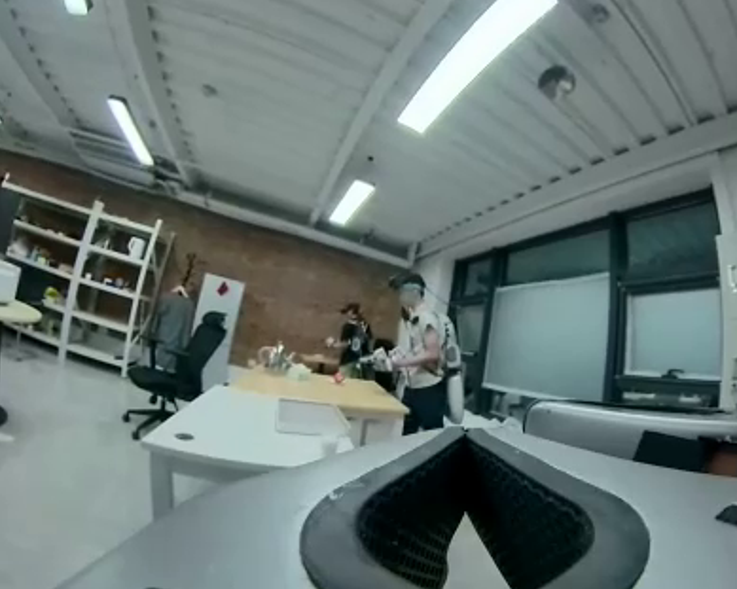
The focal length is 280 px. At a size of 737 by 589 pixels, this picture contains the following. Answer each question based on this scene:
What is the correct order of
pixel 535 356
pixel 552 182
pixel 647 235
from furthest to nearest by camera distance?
pixel 535 356 → pixel 552 182 → pixel 647 235

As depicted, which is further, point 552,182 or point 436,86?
point 552,182

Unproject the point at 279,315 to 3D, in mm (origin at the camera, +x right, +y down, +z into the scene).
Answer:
(-1356, 313, 4515)

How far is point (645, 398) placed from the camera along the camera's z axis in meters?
1.382

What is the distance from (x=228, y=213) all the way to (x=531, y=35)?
4.222 metres

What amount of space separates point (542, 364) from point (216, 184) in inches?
199.84

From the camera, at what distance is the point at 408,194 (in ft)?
10.881

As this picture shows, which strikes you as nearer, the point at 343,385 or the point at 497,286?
the point at 343,385

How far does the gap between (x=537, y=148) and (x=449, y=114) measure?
2.570 feet

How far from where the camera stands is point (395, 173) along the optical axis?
9.719 ft

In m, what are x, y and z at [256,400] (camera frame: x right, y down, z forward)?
(-0.520, 0.471, 1.304)

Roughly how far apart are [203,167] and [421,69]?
3.422 meters

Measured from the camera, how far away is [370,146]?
261.7cm

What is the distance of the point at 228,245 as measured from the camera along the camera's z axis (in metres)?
4.388

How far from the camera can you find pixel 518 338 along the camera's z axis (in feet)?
9.356

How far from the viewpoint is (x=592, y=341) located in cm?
199.3

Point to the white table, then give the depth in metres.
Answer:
(222, 430), 0.880 metres

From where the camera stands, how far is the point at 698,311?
114.9cm
